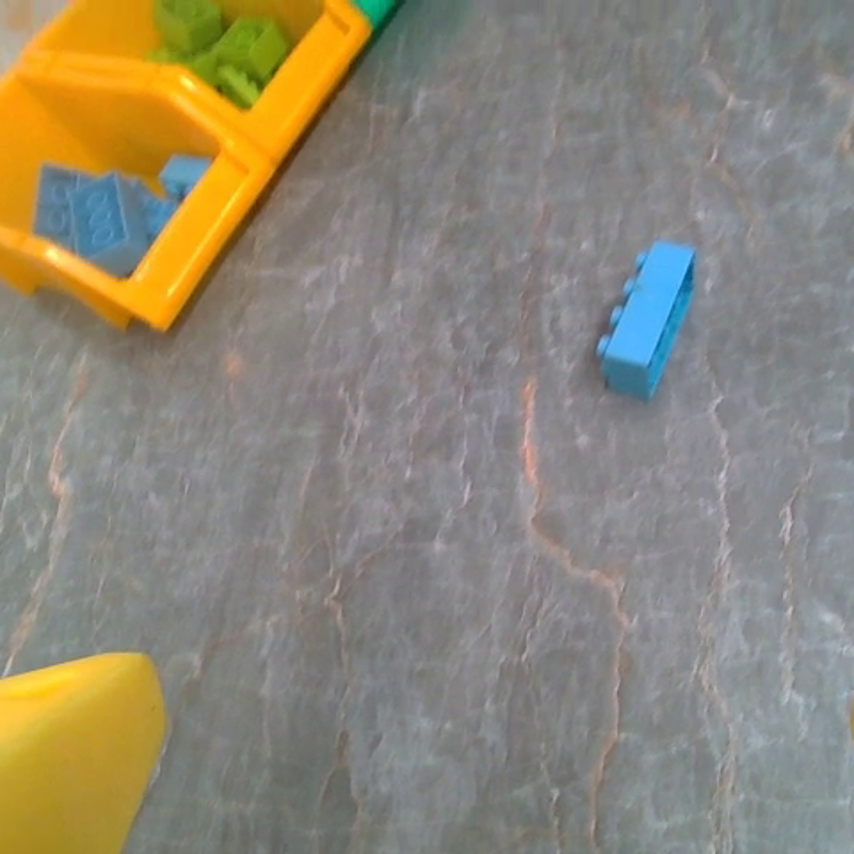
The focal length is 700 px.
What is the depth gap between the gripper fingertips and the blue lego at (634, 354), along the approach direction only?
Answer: about 0.209 metres
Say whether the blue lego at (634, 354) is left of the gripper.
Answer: no
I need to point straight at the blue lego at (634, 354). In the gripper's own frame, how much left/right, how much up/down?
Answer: right 0.053 metres, then down 0.028 metres
